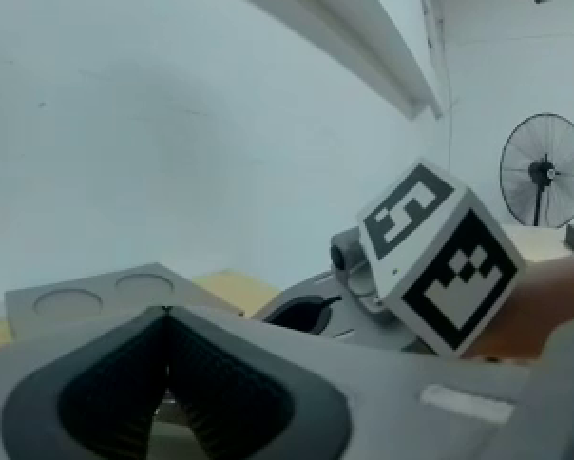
[request] Based on this photo, what's the distance between the point at (230, 75) and the point at (0, 2)? Measure in cm. No need to be exact. Say it as you would aloud.
[reply] forty-one centimetres
[request] Quick sanity check: the point at (390, 322) more than 40 centimetres out from the camera? Answer yes or no.
[reply] no
[request] Could you estimate how far the point at (392, 111) is from the camera? Measure in cm. No need to be exact. Say it as you would aloud.
[reply] one hundred fifty-seven centimetres
[request] How far off is the point at (65, 29) from whoever took this picture? Measure in cm. No need to be exact. Say it as you would aloud.
[reply] twenty-three centimetres
[request] Tell me the distance from the camera to the point at (160, 160). Measure in cm. No need to be exact. Say it as you would aloud.
[reply] forty centimetres
[request] distance camera the point at (230, 75)
Measure in cm. No need to be exact. Say it as you would aloud.
[reply] fifty centimetres
